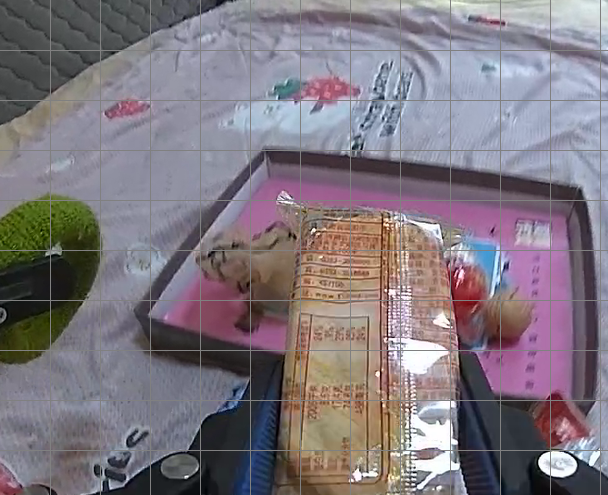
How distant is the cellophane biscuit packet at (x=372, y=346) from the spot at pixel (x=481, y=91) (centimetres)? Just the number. 57.2
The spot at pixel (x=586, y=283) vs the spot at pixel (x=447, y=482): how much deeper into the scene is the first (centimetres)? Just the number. 23.0
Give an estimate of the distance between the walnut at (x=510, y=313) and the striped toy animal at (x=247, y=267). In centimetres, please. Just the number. 16.8
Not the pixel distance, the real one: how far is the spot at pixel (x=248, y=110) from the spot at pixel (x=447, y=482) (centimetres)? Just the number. 57.1
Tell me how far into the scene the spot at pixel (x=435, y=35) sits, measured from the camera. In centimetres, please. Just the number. 76.4
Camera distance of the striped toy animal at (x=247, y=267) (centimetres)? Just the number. 31.9
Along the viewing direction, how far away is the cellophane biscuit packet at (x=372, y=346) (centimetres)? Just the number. 10.7
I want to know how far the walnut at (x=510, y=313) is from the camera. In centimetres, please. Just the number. 29.9
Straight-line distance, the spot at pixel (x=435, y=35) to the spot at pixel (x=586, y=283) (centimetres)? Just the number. 58.1
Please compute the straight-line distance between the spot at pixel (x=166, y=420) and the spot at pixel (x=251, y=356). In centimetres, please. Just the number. 6.9
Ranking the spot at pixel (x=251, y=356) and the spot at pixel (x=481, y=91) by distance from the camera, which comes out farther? spot at pixel (x=481, y=91)
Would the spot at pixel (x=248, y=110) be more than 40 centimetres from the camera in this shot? yep
